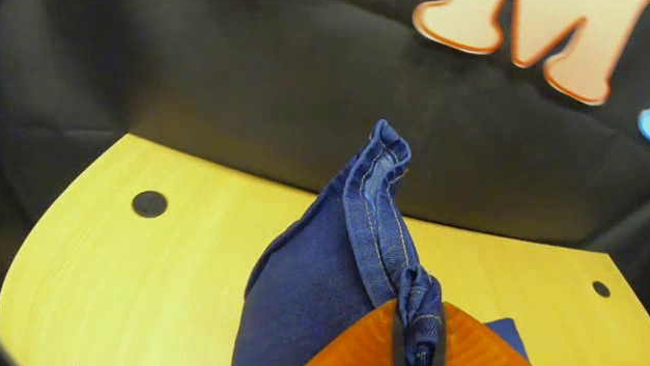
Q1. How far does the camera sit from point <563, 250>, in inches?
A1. 22.7 inches

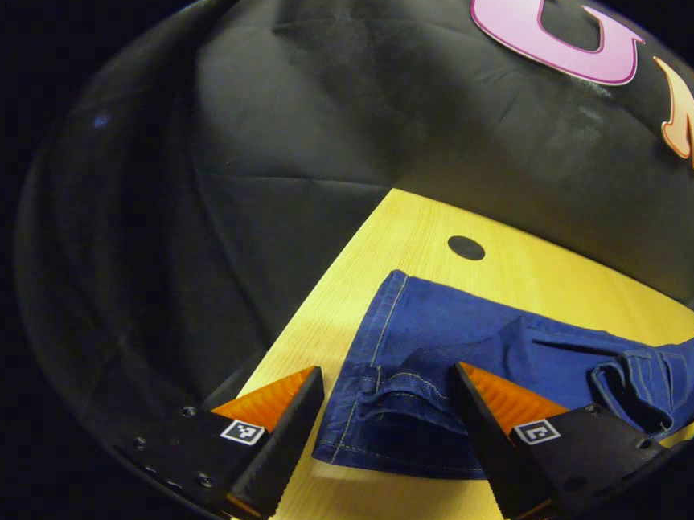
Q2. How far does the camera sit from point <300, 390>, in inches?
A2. 4.6 inches

